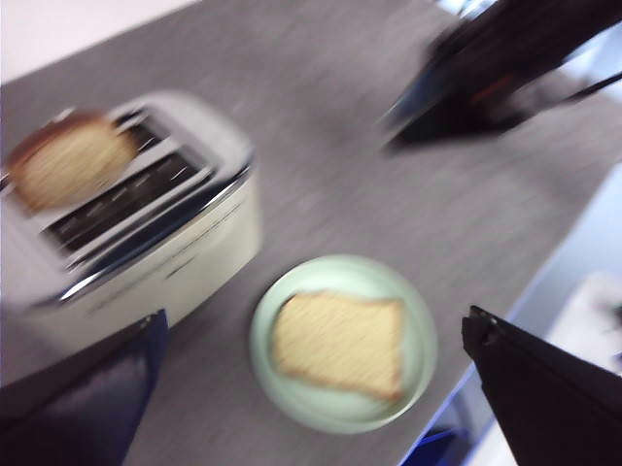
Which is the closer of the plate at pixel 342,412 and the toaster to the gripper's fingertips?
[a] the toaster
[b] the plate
b
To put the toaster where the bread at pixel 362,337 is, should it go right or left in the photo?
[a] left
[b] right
b
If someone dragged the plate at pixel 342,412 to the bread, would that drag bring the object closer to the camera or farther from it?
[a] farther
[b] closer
a
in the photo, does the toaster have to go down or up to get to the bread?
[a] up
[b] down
b
